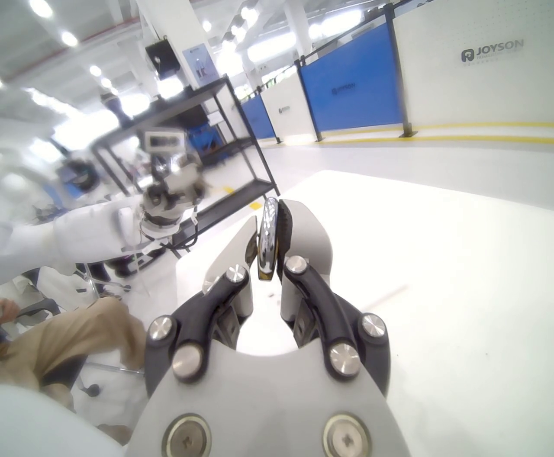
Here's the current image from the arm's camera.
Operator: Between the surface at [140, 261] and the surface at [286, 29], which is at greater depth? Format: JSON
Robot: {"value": "surface at [286, 29]"}
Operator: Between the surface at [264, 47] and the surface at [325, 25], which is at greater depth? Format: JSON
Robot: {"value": "surface at [264, 47]"}
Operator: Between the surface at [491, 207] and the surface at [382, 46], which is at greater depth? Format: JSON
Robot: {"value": "surface at [382, 46]"}
